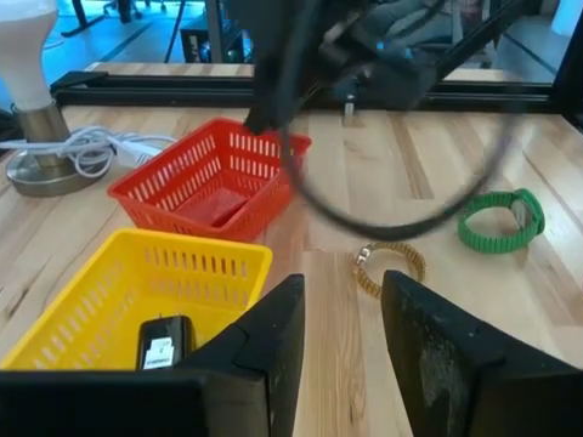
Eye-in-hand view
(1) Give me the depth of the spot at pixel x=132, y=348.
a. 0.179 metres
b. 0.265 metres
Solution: b
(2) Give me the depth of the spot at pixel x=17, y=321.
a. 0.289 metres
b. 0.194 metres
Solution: a
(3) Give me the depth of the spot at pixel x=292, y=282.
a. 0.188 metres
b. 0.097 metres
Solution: b
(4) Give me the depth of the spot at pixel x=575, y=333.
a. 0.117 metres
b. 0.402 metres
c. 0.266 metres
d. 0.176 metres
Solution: c
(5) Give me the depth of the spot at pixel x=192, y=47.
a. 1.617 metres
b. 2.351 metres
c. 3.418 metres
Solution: b
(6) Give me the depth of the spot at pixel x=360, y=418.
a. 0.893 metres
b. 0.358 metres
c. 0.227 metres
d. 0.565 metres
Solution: c
